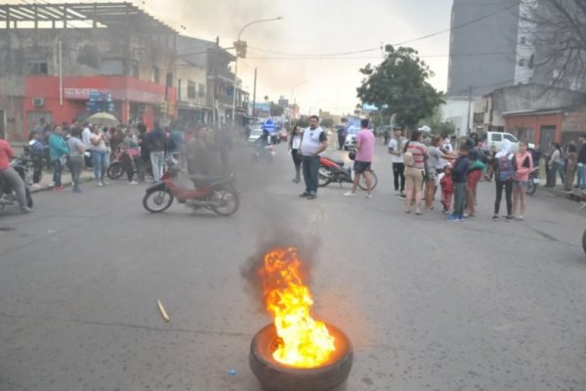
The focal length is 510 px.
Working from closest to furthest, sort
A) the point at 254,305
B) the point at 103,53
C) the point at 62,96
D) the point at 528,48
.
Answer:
the point at 254,305
the point at 103,53
the point at 528,48
the point at 62,96

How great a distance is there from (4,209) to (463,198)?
359 inches

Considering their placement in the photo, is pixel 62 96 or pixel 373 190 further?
pixel 62 96

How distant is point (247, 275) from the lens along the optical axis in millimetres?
4418

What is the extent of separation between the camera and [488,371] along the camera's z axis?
3.57 metres

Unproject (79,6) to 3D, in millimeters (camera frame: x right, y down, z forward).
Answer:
(-2644, -2342, 6293)

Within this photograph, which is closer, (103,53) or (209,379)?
(209,379)

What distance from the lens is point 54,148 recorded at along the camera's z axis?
41.6 feet

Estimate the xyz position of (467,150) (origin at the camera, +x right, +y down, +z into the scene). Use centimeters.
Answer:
(336, -87, 978)

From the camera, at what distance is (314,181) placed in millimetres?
11695

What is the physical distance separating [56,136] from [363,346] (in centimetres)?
1142

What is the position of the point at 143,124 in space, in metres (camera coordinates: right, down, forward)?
(-4.41, -2.08, 14.93)

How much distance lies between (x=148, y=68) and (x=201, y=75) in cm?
156

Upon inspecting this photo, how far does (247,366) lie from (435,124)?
50168 millimetres

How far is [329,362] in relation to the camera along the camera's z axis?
3086mm

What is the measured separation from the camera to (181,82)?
13039mm

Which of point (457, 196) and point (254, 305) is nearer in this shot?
point (254, 305)

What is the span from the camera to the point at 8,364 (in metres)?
3.57

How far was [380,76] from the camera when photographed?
4866cm

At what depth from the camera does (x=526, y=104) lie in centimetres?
4372

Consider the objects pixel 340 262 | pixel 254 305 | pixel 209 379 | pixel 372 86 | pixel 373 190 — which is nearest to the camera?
pixel 209 379

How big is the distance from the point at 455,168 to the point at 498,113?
1479 inches

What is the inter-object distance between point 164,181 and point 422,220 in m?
5.03
